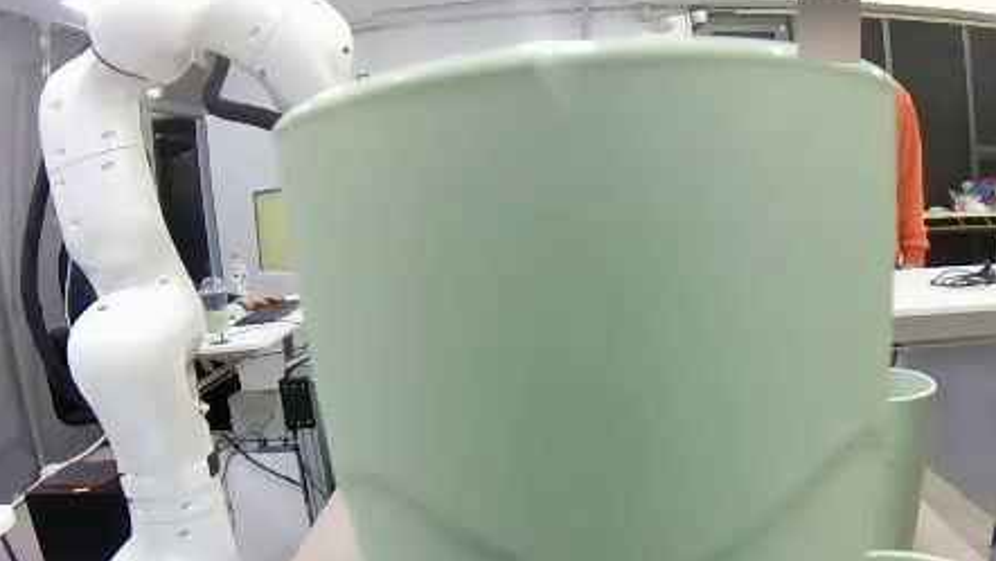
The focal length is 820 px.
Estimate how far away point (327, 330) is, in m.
0.078
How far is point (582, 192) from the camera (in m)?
0.063
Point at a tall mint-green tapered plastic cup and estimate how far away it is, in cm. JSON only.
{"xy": [602, 341], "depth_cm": 6.6}
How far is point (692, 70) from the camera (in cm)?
6.1
